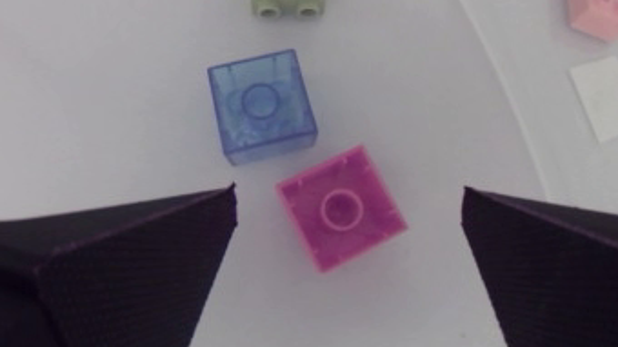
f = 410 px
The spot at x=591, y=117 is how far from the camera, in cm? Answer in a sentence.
Measured from the camera, the spot at x=591, y=117 is 16.2 cm away.
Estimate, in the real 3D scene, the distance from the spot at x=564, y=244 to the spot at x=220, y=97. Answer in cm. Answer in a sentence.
The distance from the spot at x=564, y=244 to the spot at x=220, y=97 is 11.2 cm.
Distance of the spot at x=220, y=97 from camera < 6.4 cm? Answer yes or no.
No
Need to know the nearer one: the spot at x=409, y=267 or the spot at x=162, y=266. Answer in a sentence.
Between the spot at x=409, y=267 and the spot at x=162, y=266, the one that comes first in depth is the spot at x=162, y=266.
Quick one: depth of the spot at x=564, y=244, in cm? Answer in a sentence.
The spot at x=564, y=244 has a depth from the camera of 5.7 cm.
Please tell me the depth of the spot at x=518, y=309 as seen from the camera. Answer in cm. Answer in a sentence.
The distance between the lens and the spot at x=518, y=309 is 7.2 cm.
